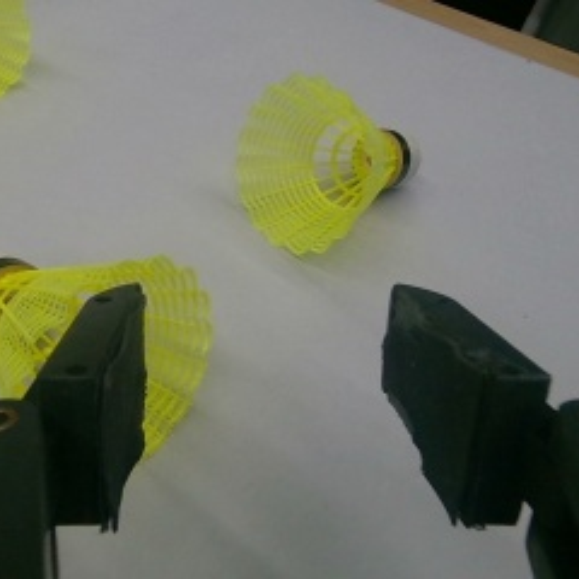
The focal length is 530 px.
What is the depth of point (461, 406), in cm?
7.5
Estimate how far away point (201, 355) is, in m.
0.172
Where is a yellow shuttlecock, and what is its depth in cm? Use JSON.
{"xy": [319, 160], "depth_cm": 23.0}
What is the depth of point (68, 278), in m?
0.149
